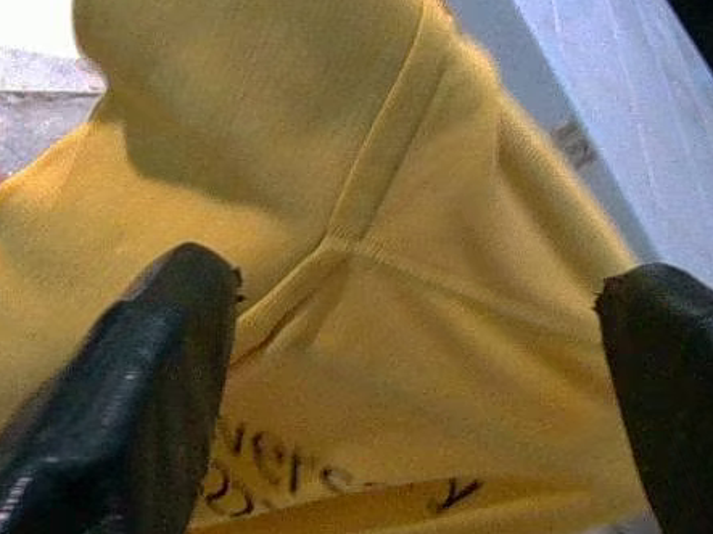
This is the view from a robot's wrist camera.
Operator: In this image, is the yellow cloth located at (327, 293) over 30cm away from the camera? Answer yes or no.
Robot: no
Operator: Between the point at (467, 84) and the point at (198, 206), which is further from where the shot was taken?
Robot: the point at (198, 206)
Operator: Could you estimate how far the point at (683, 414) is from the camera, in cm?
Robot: 7.8cm
